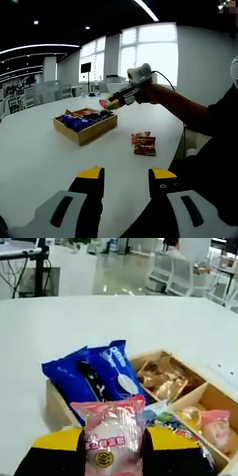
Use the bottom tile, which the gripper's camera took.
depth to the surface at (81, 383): 8.1 in.
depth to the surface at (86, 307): 23.3 in.
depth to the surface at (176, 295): 106.3 in.
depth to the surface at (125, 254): 179.4 in.
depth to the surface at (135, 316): 23.0 in.
